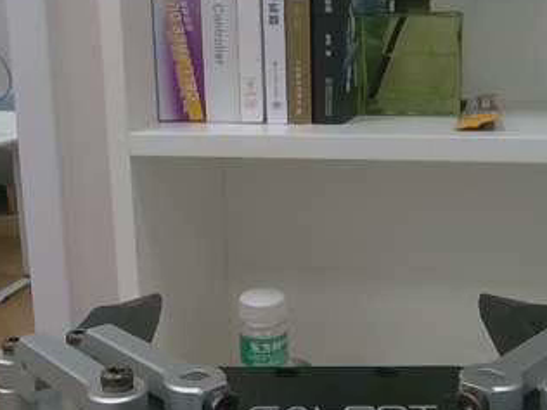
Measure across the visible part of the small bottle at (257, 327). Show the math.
Actual size: about 3.9 cm
Endpoints: (241, 327), (288, 327)
Size in pixels = 288 - 241 = 47 px
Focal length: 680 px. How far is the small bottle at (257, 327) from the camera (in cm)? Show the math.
Depth = focal length * actual size / size in pixels = 680 * 3.9 / 47 = 56.4 cm
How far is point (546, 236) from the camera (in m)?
0.713
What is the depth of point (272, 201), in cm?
77.0
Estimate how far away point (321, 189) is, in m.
0.756
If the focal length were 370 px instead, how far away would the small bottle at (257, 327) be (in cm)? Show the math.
Depth = focal length * actual size / size in pixels = 370 * 3.9 / 47 = 30.7 cm
